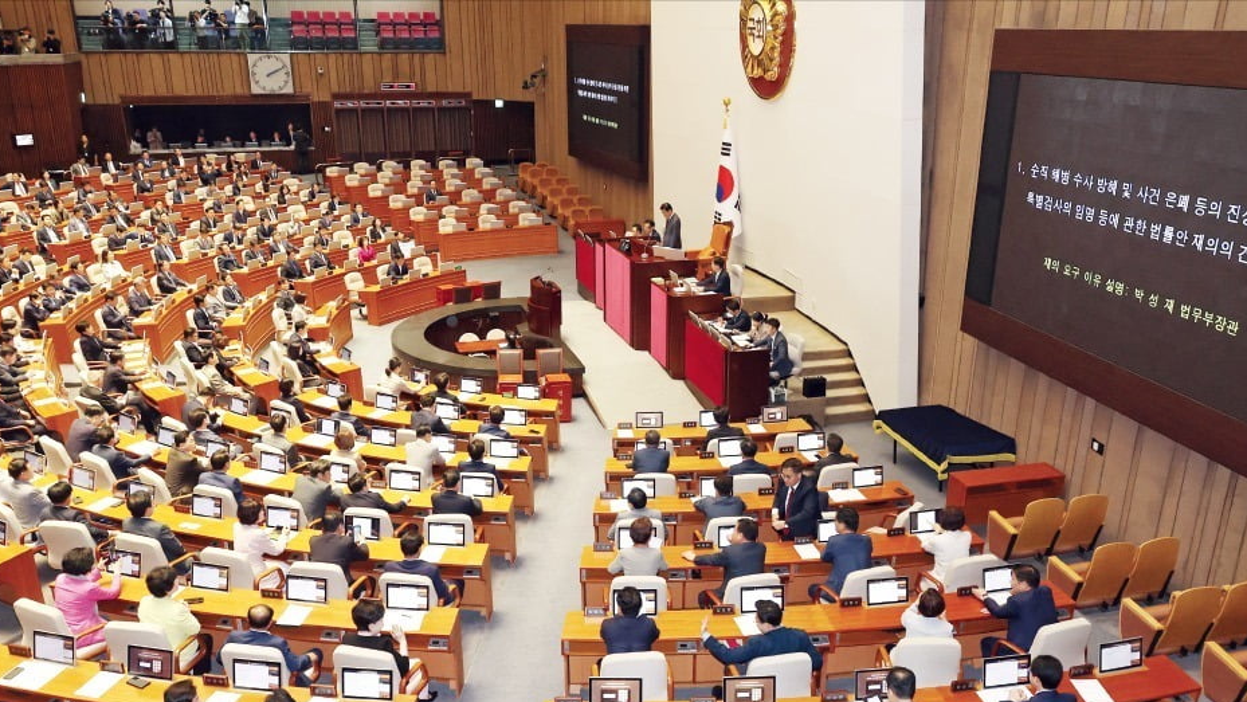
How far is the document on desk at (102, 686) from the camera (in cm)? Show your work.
Opposite edges: (74, 693), (124, 675)
Actual size ≈ 34.9 cm
Apparent size = sqrt((124 - 74)^2 + (693 - 675)^2) = 53 px
Focal length ≈ 1050 px
Distance from the camera = focal length * actual size / apparent size = 1050 * 34.9 / 53 = 691.4 cm
